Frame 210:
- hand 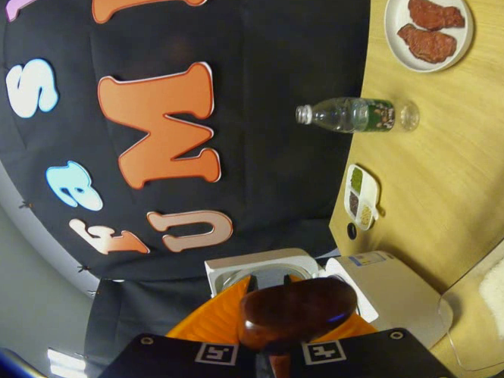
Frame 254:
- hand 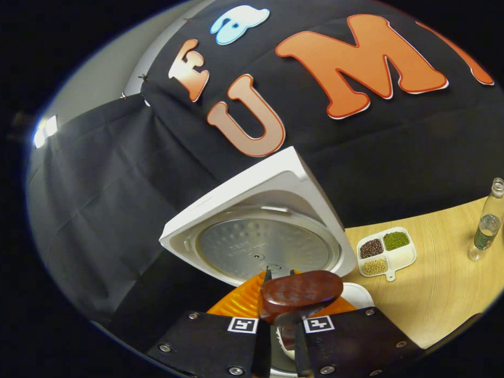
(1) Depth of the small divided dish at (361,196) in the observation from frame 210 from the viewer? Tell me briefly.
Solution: 0.629m.
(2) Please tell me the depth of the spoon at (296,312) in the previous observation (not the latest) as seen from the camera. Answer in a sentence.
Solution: Its depth is about 0.079m.
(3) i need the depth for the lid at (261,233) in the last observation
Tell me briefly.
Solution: Roughly 0.172m from the viewpoint.
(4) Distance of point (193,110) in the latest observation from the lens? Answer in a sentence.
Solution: It's about 0.611m away.
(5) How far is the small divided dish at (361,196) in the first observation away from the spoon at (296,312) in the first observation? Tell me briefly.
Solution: Estimated: 0.620m.
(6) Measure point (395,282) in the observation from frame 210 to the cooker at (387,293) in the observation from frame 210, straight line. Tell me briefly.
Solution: 0.037m
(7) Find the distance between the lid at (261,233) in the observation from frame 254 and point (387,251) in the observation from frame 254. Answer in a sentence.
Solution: It comes to 0.407m.
